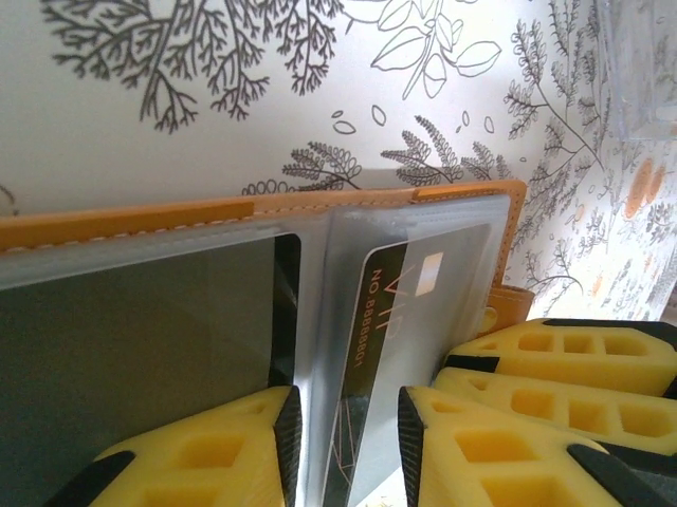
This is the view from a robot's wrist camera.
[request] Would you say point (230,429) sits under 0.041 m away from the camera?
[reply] no
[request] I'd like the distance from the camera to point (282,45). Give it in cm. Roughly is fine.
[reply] 7
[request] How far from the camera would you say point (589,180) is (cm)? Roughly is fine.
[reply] 20
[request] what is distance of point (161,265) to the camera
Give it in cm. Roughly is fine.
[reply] 6
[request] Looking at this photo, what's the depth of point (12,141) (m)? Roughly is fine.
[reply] 0.05
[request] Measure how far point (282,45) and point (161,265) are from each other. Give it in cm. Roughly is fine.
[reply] 4
